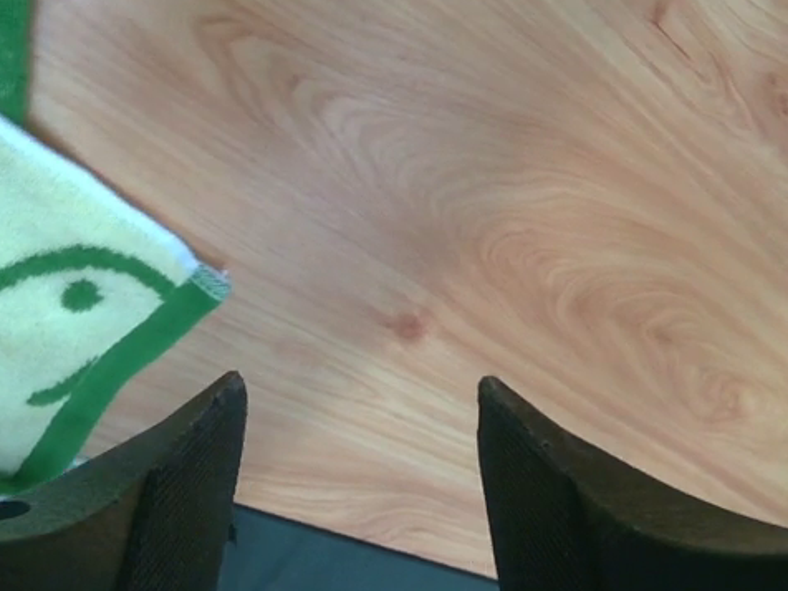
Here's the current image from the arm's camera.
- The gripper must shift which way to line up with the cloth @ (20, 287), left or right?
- left
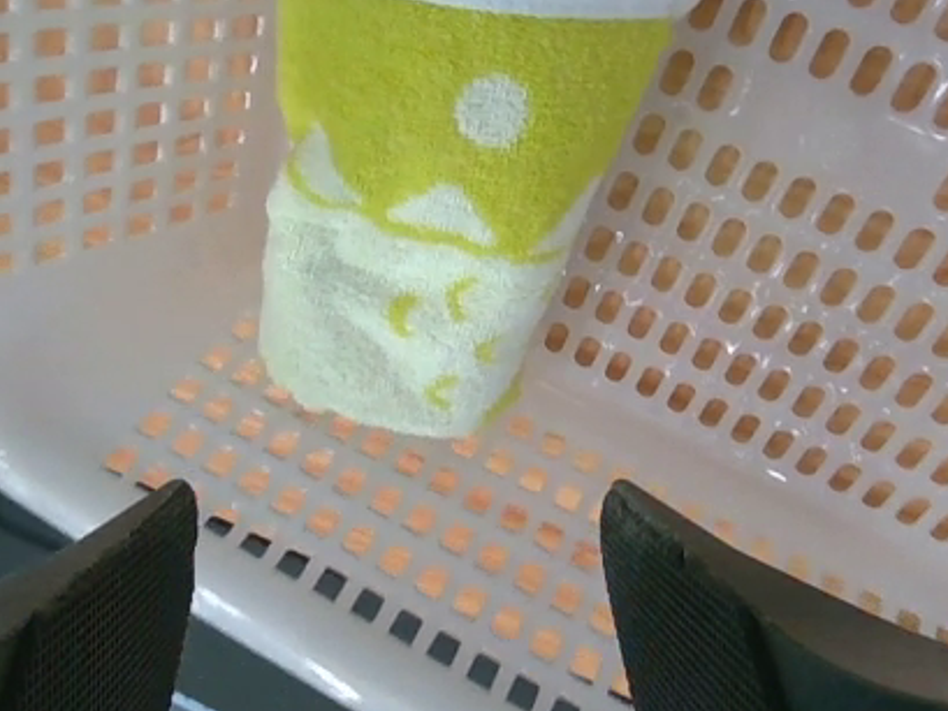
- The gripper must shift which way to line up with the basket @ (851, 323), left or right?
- right
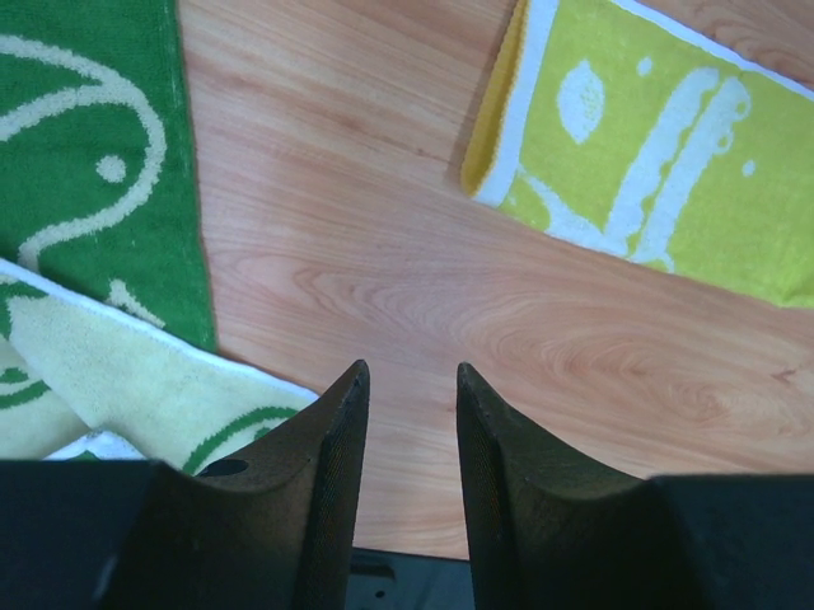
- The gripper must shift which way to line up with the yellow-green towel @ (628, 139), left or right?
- right
